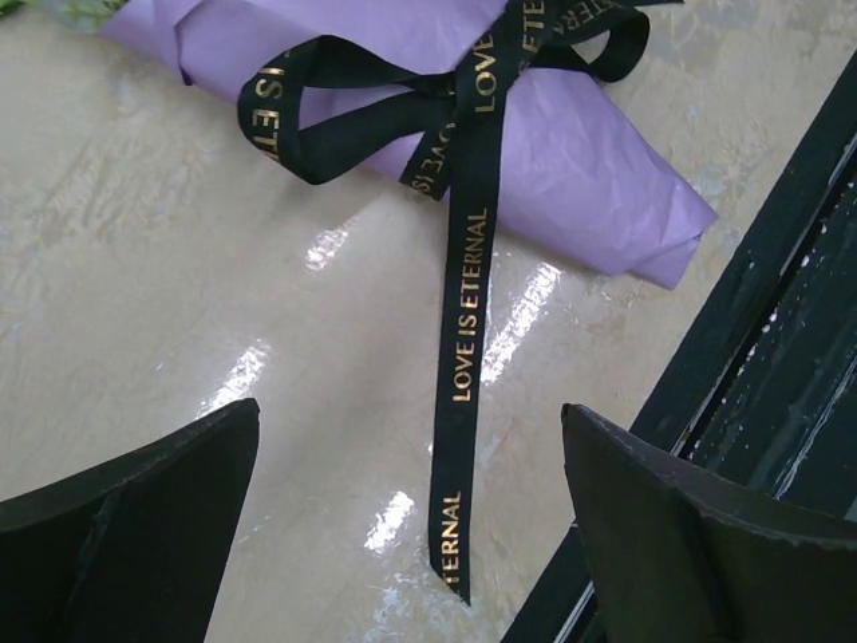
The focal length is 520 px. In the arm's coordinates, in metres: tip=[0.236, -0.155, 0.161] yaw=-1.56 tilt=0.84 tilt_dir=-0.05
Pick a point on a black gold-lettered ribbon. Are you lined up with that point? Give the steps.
Black gold-lettered ribbon: at (457, 106)
Spot straight below the gripper: (398, 368)
Error right in the image ≈ 0.024 m
Error up in the image ≈ 0.124 m
Image right, in the arm's axes = (cos(yaw), sin(yaw)) = (cos(-1.56), sin(-1.56)) = (0.011, -1.000)
Image up, in the arm's axes = (-sin(yaw), cos(yaw)) = (1.000, 0.011)
Move = error right × image right + error up × image up = 0.024 × (0.011, -1.000) + 0.124 × (1.000, 0.011) = (0.124, -0.023) m
New position = tip + move = (0.236, -0.155) + (0.124, -0.023) = (0.360, -0.178) m
Length of the move = √(0.124² + (-0.023)²) = 0.126 m
Lined up (within 0.02 m)? 0.126 ≥ 0.02, so no
